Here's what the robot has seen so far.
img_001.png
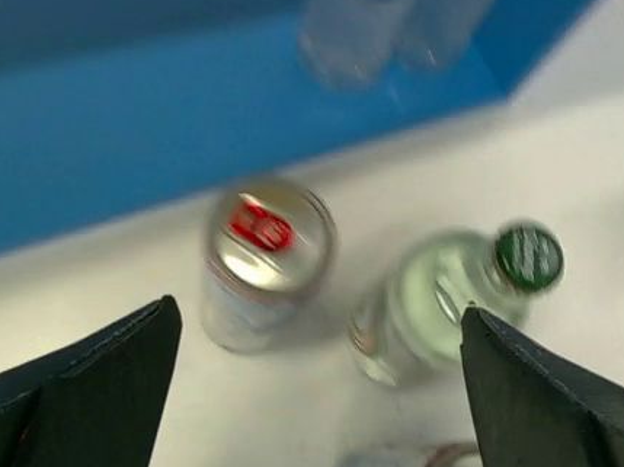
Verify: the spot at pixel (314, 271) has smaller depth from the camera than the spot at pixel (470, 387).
no

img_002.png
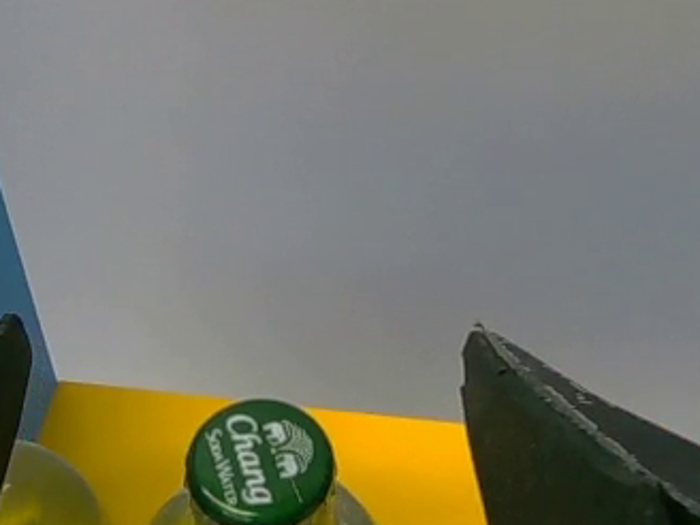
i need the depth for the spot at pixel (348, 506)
about 0.19 meters

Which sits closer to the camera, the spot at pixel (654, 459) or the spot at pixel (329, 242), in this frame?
the spot at pixel (654, 459)

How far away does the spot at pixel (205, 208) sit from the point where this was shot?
about 0.33 meters

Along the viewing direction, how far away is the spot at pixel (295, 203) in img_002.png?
about 0.32 meters

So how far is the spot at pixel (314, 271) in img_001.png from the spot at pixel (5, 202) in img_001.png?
about 0.21 meters

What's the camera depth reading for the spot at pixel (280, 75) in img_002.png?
about 0.29 meters

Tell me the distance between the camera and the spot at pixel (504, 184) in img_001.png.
about 0.42 meters

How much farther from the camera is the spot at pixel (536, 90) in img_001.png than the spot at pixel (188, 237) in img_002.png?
0.12 meters

